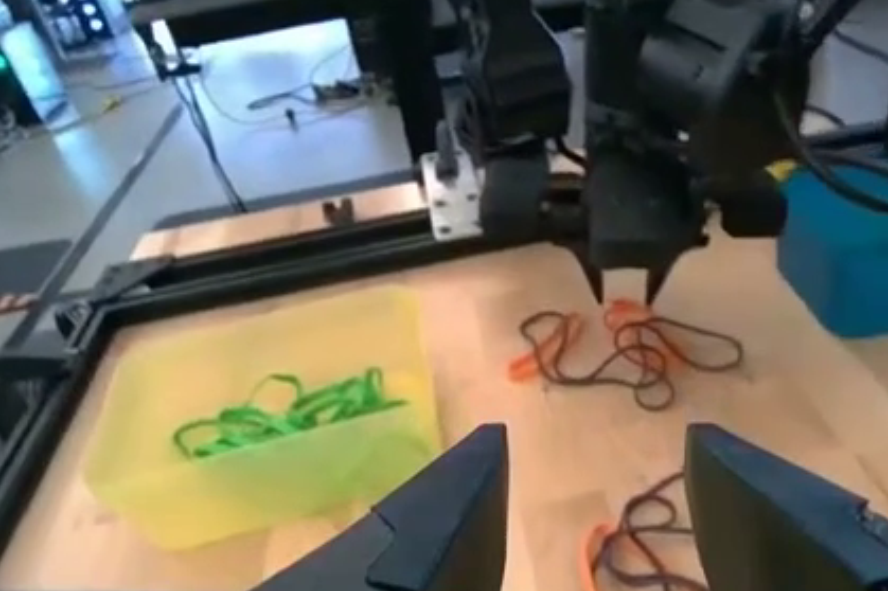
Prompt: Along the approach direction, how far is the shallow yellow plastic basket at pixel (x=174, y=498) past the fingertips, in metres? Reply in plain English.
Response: The forward offset of the shallow yellow plastic basket at pixel (x=174, y=498) from the gripper's fingertips along the gripper's pointing direction is 0.208 metres.

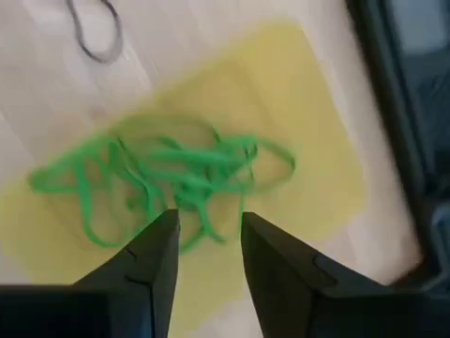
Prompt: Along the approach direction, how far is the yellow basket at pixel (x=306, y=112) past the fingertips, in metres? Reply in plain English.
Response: The forward offset of the yellow basket at pixel (x=306, y=112) from the gripper's fingertips along the gripper's pointing direction is 0.143 metres.

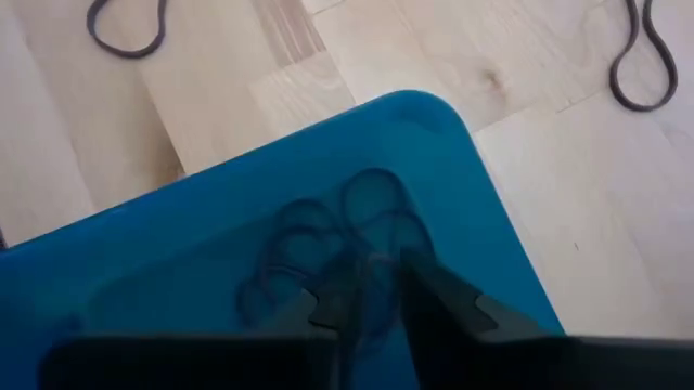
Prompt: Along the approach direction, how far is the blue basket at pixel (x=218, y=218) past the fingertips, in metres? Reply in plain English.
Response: The forward offset of the blue basket at pixel (x=218, y=218) from the gripper's fingertips along the gripper's pointing direction is 0.007 metres.

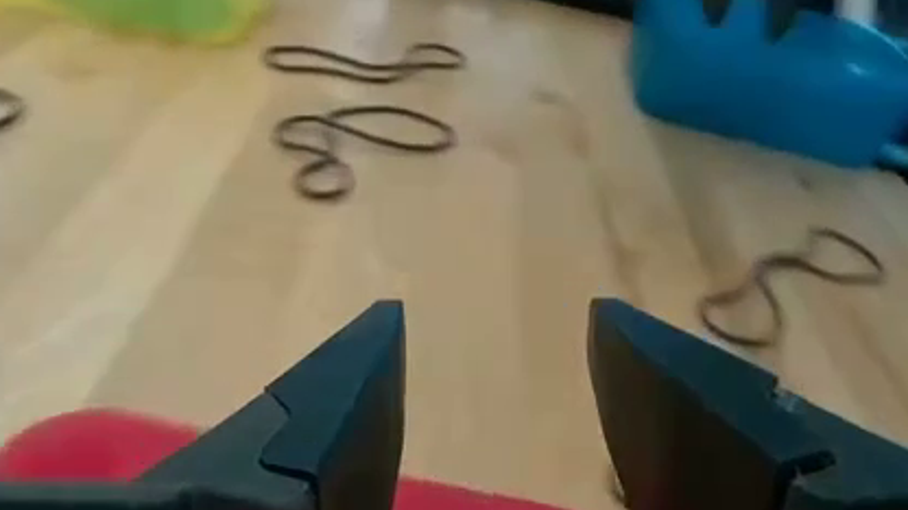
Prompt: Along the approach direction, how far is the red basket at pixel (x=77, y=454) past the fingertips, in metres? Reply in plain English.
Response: The forward offset of the red basket at pixel (x=77, y=454) from the gripper's fingertips along the gripper's pointing direction is 0.014 metres.

